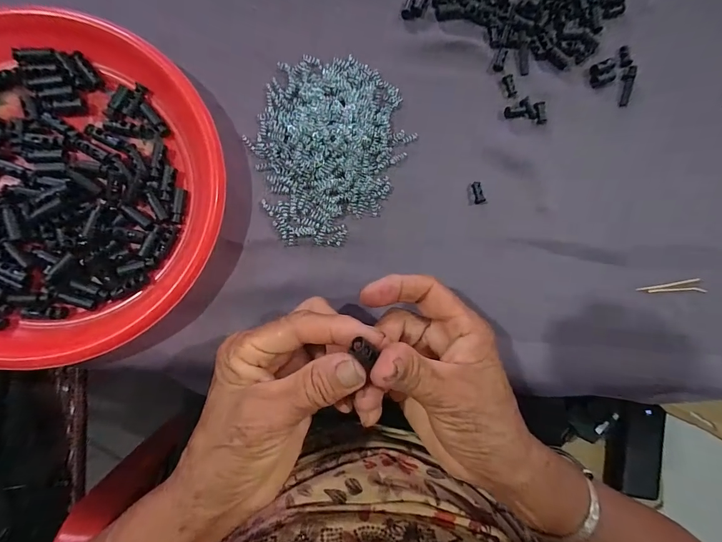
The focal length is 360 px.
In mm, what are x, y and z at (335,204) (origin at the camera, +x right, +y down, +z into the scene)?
(-20, -50, 270)

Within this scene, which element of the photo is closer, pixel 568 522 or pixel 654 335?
pixel 568 522

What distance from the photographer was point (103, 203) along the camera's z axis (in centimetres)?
24.5

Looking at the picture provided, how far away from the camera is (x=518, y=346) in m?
0.28

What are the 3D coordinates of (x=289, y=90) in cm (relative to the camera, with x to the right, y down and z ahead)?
(-5.4, -13.7, 27.2)

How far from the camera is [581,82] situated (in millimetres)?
300

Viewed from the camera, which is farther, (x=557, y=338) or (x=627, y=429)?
(x=627, y=429)

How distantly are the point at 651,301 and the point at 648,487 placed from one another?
1.648ft

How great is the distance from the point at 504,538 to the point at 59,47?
46.6 centimetres

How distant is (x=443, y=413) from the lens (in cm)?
18.7

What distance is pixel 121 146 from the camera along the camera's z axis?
0.829 feet

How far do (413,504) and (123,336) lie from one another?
9.03 inches

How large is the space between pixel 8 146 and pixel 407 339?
29.7 cm

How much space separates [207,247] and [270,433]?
0.440 feet

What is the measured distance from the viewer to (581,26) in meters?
0.30

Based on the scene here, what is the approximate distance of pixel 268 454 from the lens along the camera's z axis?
171 millimetres

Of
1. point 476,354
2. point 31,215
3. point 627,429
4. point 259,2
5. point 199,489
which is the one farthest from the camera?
point 627,429

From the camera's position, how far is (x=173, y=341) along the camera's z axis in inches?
10.09

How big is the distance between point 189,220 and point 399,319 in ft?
0.55

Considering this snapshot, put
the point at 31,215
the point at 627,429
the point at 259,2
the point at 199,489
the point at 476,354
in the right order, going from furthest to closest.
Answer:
the point at 627,429 → the point at 259,2 → the point at 31,215 → the point at 476,354 → the point at 199,489

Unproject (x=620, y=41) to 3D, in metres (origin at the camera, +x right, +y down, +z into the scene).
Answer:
(0.221, -0.195, 0.303)

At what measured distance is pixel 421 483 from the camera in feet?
0.92
